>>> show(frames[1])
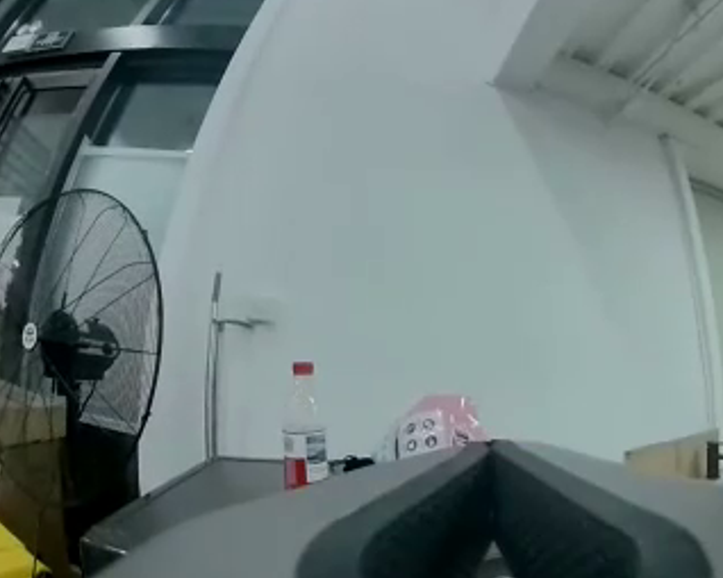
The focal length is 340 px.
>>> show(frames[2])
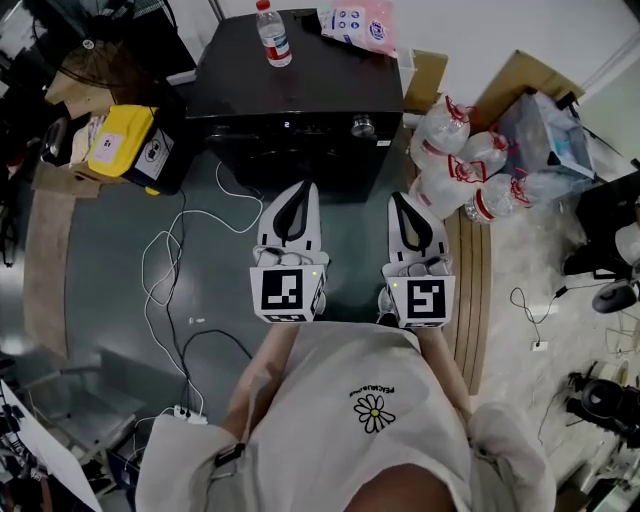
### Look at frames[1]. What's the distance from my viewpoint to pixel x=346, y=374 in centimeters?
109.8

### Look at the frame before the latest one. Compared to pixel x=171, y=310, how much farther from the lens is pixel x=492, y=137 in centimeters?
18.9

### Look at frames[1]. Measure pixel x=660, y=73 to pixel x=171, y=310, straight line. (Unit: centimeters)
246.6

